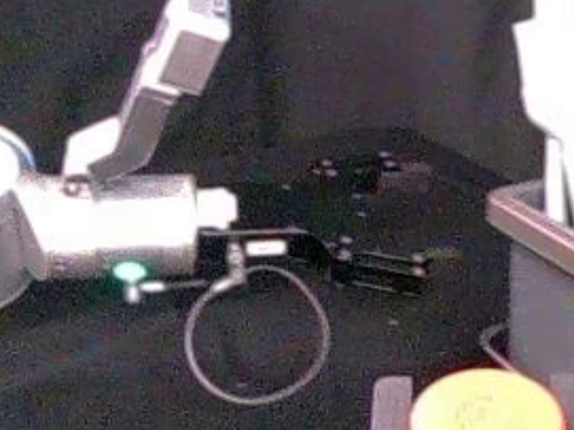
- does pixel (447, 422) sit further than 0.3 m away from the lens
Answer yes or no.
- no
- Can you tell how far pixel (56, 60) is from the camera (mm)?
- ~862 mm
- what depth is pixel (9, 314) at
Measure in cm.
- ~65.3 cm
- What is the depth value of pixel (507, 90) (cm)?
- ~99.2 cm
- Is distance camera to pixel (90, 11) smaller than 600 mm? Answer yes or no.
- no
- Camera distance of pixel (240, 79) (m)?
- ~0.911 m
